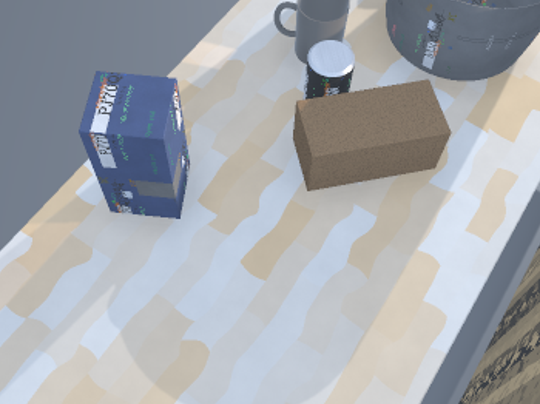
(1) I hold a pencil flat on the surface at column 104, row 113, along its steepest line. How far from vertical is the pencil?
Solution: About 90°
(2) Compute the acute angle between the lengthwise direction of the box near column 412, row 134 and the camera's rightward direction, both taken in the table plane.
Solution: About 12°
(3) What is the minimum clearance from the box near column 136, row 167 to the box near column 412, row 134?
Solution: About 0.157 m
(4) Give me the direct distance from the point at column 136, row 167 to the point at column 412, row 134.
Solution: About 0.365 m
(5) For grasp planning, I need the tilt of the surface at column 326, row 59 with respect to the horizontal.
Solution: About 0°
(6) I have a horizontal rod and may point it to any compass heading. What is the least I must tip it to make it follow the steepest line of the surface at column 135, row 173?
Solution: About 90°
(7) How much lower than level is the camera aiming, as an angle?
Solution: About 62°
